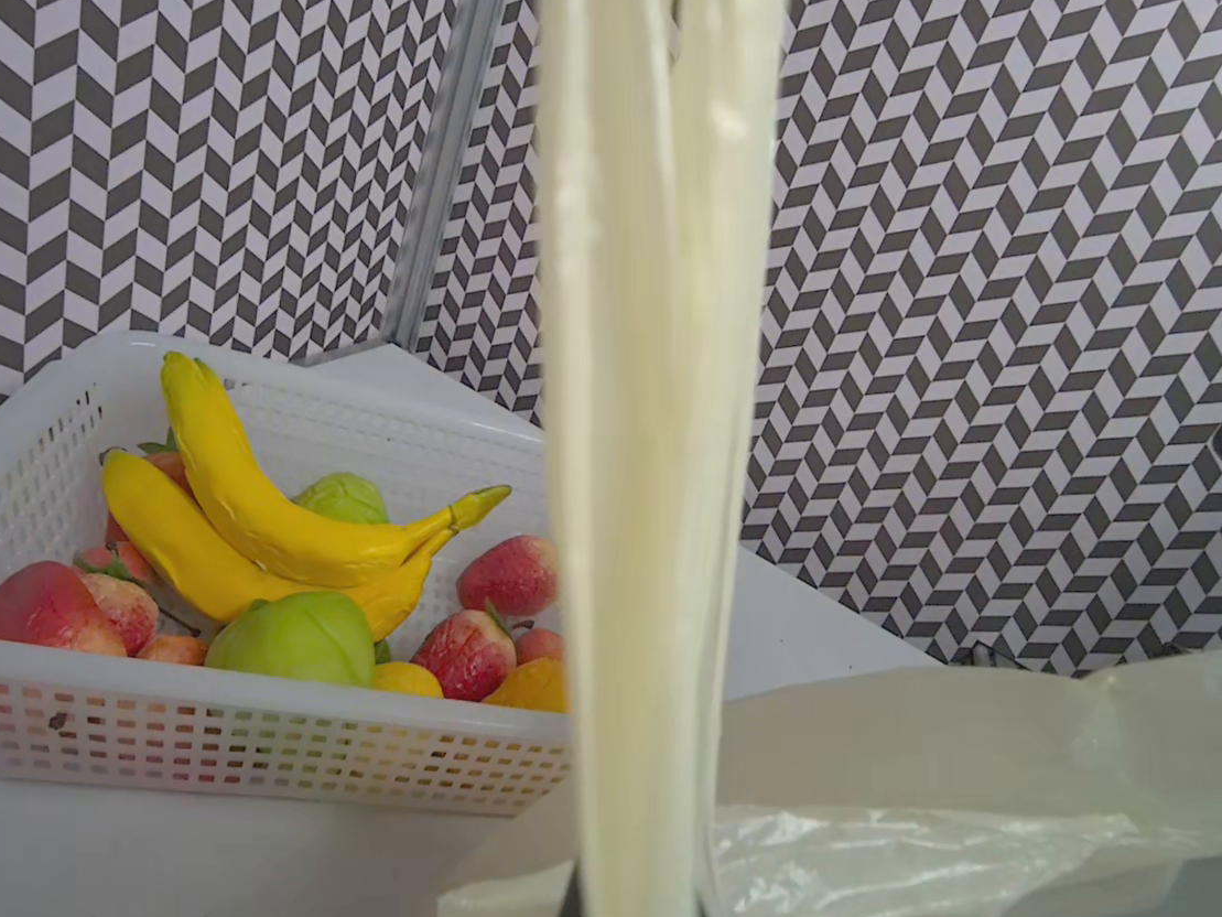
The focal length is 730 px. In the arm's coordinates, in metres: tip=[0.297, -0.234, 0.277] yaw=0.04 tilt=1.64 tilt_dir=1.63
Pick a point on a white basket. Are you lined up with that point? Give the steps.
White basket: at (61, 716)
Going straight down, the gripper lands at: (609, 845)
Gap right in the image ≈ -0.161 m
Gap up in the image ≈ 0.160 m
Image right, in the arm's axes = (cos(yaw), sin(yaw)) = (cos(0.04), sin(0.04)) = (0.999, 0.040)
Image up, in the arm's axes = (-sin(yaw), cos(yaw)) = (-0.040, 0.999)
Move = gap right * image right + gap up * image up = -0.161 * (0.999, 0.040) + 0.160 * (-0.040, 0.999) = (-0.167, 0.153) m
Target = tip + move = (0.297, -0.234) + (-0.167, 0.153) = (0.130, -0.081) m
Length of the move = sqrt((-0.167)^2 + 0.153^2) = 0.226 m
Lined up (within 0.02 m)? 0.226 >= 0.02, so no
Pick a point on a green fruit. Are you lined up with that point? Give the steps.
Green fruit: at (303, 638)
Going straight down, the gripper lands at: (609, 845)
Gap right in the image ≈ -0.085 m
Gap up in the image ≈ 0.201 m
Image right, in the arm's axes = (cos(yaw), sin(yaw)) = (cos(0.04), sin(0.04)) = (0.999, 0.040)
Image up, in the arm's axes = (-sin(yaw), cos(yaw)) = (-0.040, 0.999)
Move = gap right * image right + gap up * image up = -0.085 * (0.999, 0.040) + 0.201 * (-0.040, 0.999) = (-0.093, 0.197) m
Target = tip + move = (0.297, -0.234) + (-0.093, 0.197) = (0.204, -0.037) m
Length of the move = sqrt((-0.093)^2 + 0.197^2) = 0.218 m
Lined up (within 0.02 m)? 0.218 >= 0.02, so no
